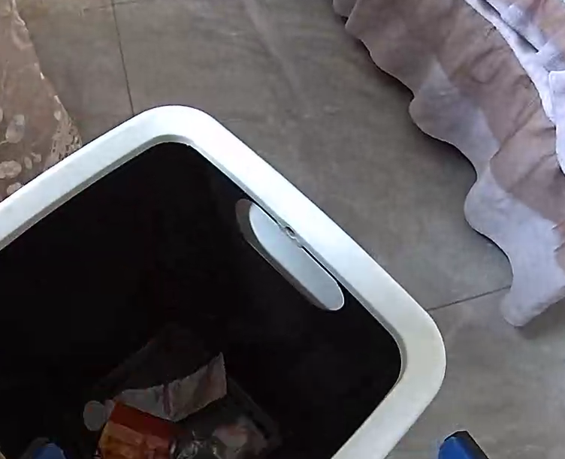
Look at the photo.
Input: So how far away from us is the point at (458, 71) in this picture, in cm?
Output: about 57.0 cm
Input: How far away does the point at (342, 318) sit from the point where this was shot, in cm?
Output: about 23.6 cm
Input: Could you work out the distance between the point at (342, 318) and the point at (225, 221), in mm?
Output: about 92 mm
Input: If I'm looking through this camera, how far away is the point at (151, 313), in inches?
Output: about 15.8 in
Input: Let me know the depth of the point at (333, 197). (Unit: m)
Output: about 0.608 m
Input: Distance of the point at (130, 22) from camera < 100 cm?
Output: yes
